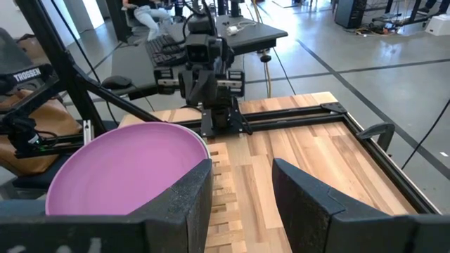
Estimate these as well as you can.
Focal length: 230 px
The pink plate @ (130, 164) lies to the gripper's left.
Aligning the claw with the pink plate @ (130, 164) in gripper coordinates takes 14.6 cm left and 11.1 cm down.
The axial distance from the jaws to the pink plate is 19.4 cm.
